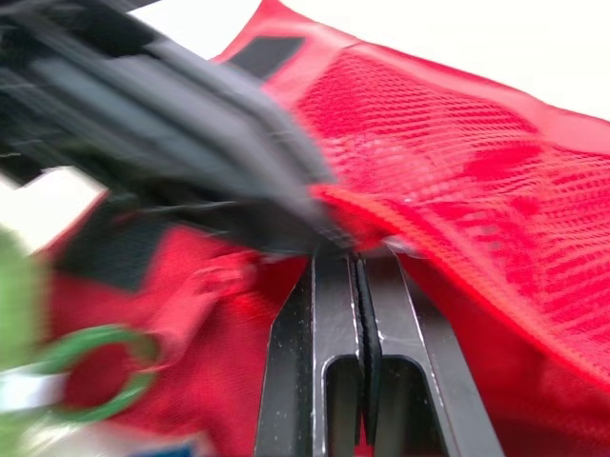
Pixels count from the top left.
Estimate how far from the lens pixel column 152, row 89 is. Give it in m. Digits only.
0.068

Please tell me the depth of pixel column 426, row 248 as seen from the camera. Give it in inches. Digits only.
2.9

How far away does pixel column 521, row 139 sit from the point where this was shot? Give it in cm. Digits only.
11.9

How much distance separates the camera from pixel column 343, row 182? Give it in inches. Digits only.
3.0

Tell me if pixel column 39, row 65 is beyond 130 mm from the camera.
no

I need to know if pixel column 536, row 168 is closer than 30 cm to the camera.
yes

